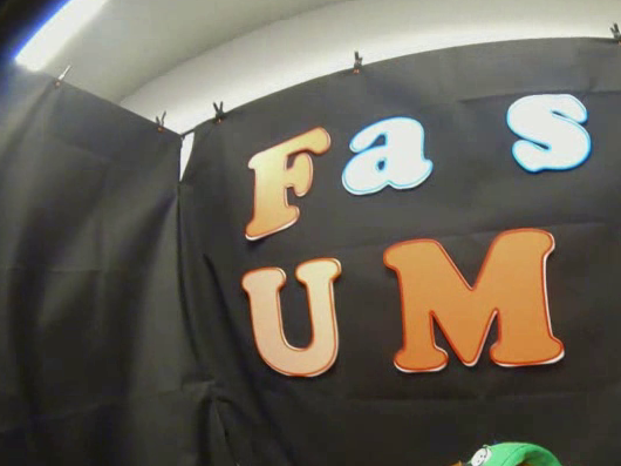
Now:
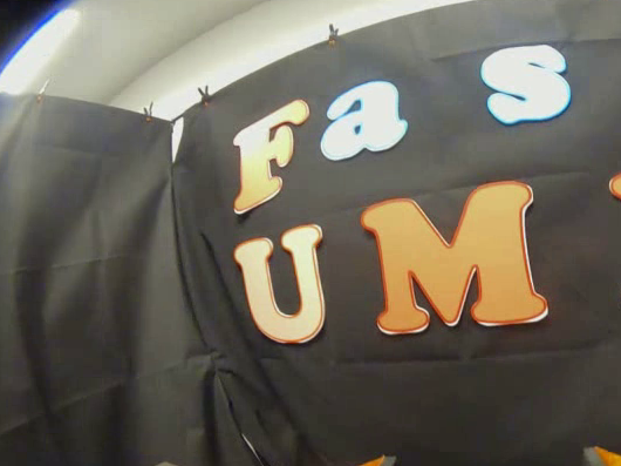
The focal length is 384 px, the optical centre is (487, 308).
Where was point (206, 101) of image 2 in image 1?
[220, 118]
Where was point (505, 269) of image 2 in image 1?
[525, 313]
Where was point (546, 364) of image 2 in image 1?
[560, 402]
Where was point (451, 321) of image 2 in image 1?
[469, 361]
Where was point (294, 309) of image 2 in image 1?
[305, 342]
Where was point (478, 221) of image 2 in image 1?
[501, 266]
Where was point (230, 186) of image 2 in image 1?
[242, 210]
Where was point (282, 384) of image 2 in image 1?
[283, 417]
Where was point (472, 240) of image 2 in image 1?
[494, 283]
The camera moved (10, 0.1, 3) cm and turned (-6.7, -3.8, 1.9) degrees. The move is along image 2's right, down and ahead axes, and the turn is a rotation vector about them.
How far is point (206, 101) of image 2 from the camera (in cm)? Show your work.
Match in image 1: (220, 118)
Lens distortion: too large to triangulate
Estimated depth: about 97.7 cm
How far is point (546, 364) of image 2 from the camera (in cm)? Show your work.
Match in image 1: (560, 402)
Lens distortion: too large to triangulate
Estimated depth: about 82.3 cm
